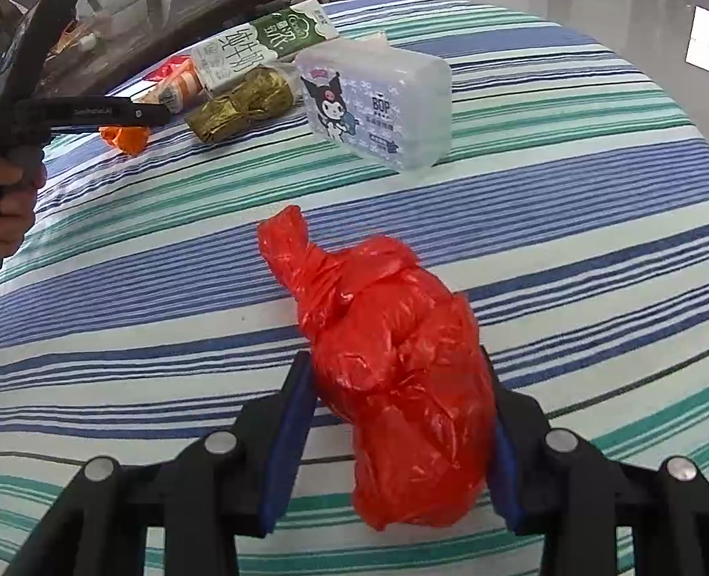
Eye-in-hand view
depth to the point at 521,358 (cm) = 14.3
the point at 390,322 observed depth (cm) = 10.1
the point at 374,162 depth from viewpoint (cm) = 22.6
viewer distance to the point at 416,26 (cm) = 35.0
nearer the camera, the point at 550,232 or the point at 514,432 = point at 514,432
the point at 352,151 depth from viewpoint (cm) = 23.3
